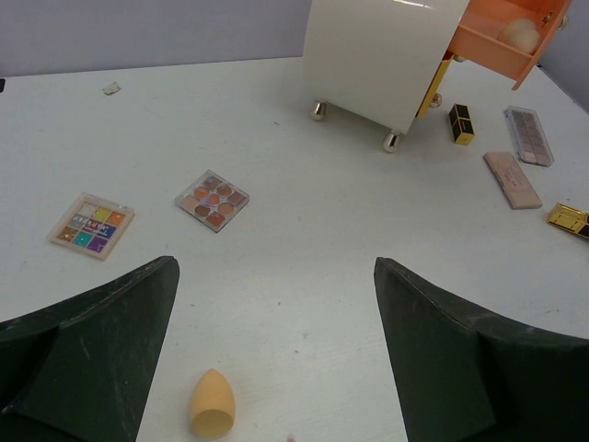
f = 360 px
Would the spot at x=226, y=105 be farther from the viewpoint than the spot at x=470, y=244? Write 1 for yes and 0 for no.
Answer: 1
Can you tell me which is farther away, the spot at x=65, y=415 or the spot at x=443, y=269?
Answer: The spot at x=443, y=269.
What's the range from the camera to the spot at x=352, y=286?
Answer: 42.5 cm.
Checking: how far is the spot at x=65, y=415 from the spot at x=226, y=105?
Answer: 54.9 cm.
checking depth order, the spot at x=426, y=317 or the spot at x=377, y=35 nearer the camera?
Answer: The spot at x=426, y=317.
